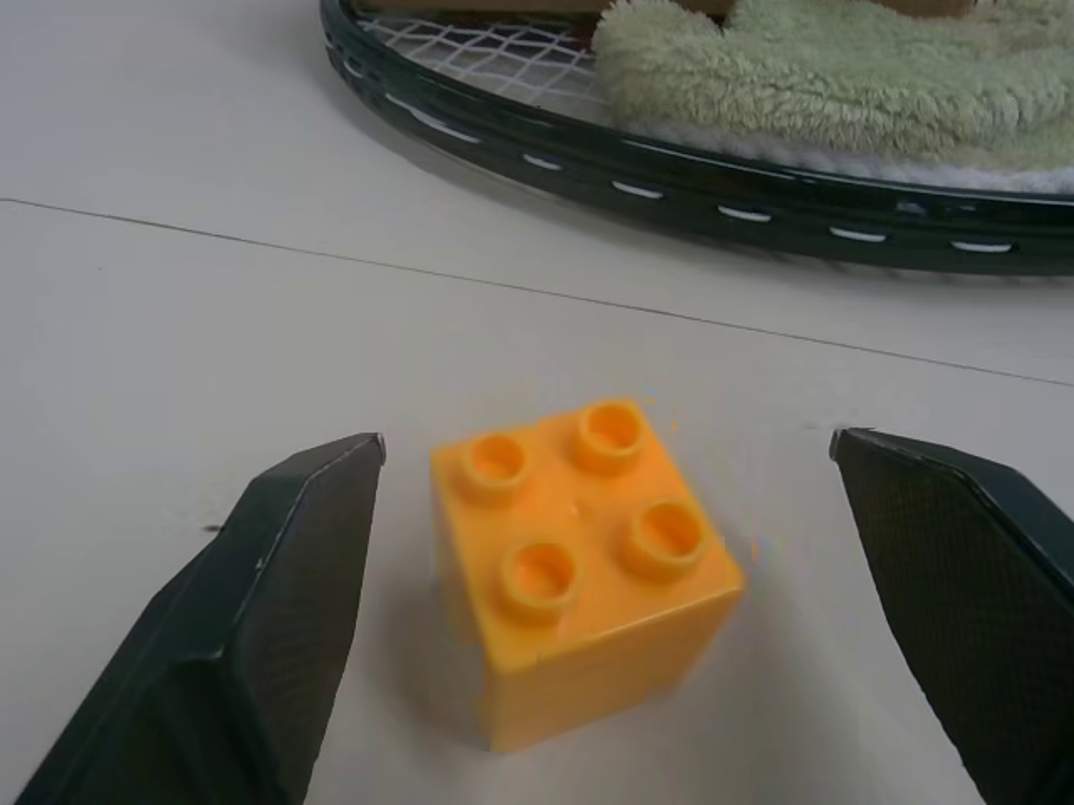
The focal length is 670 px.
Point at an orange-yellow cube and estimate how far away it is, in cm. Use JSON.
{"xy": [591, 577], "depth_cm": 8.4}
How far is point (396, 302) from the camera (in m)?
0.161
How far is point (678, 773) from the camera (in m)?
0.096
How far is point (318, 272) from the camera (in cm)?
16.7
